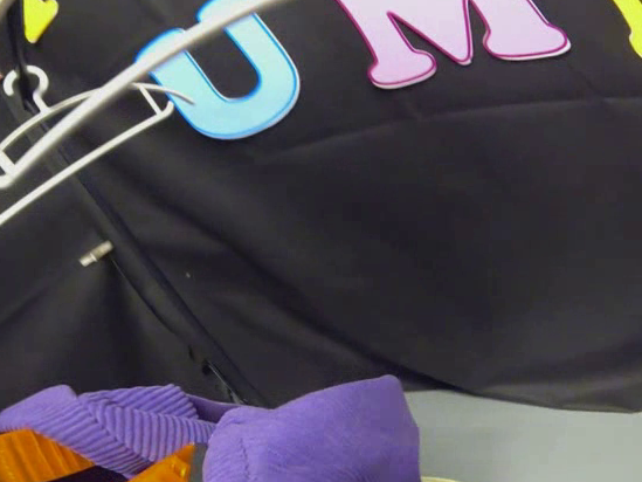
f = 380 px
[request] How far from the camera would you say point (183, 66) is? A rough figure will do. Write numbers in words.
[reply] twenty-three inches
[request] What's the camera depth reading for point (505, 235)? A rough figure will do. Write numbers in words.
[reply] twenty-four inches
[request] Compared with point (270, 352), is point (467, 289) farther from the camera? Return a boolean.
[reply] false
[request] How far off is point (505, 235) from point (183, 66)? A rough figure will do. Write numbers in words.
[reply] twenty-six inches
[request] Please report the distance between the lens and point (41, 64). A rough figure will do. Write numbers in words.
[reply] twenty-five inches
